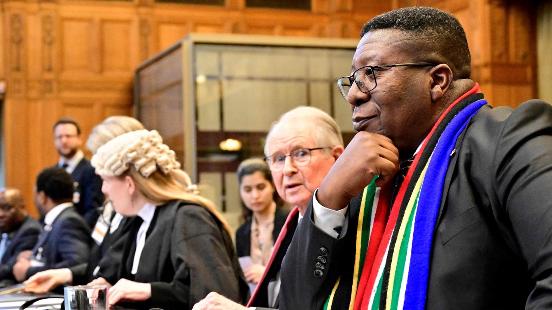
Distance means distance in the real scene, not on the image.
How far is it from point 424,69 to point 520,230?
17.5 inches

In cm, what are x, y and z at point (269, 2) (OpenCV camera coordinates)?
(-9, -218, 946)

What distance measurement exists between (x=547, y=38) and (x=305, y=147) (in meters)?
6.84

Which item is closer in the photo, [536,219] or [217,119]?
[536,219]

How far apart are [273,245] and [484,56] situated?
4.83 m

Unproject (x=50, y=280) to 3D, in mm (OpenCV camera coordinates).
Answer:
(-1110, 616, 3256)

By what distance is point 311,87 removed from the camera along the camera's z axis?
7.09 m

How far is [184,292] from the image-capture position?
2.75 metres

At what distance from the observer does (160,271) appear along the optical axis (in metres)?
2.90

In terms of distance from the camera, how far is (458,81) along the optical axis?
1.48 metres

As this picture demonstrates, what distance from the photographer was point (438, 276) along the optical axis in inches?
49.8

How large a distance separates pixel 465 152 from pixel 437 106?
7.1 inches

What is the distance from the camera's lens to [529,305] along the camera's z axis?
1109 millimetres

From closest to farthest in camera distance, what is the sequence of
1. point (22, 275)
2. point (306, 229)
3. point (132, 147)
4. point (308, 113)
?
point (306, 229)
point (308, 113)
point (132, 147)
point (22, 275)

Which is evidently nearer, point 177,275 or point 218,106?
point 177,275

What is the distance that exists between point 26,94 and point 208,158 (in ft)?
10.5

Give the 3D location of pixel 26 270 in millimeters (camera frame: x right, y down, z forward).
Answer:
(-1532, 711, 4066)

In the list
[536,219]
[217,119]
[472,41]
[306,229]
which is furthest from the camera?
[472,41]

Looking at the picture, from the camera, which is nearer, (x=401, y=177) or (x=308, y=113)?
(x=401, y=177)

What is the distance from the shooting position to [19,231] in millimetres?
5312

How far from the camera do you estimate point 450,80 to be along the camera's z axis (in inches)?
57.5

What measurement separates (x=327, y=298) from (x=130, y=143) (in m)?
1.85

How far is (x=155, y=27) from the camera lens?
9023 millimetres
